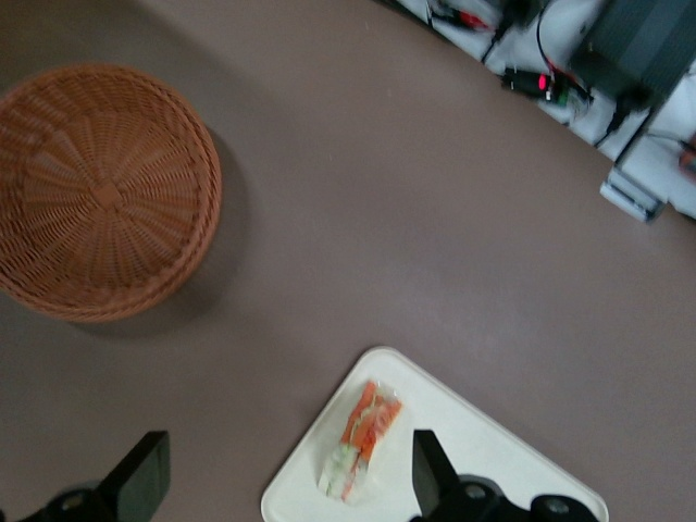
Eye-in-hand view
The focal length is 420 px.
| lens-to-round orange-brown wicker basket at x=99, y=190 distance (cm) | 50.6 |
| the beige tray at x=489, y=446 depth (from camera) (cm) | 52.3 |
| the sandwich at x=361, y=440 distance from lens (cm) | 50.6 |
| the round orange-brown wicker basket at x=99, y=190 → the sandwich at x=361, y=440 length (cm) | 43.6 |
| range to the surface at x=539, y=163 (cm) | 54.0 |
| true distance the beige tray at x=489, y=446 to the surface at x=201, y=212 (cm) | 45.0 |
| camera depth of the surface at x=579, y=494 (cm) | 52.4 |
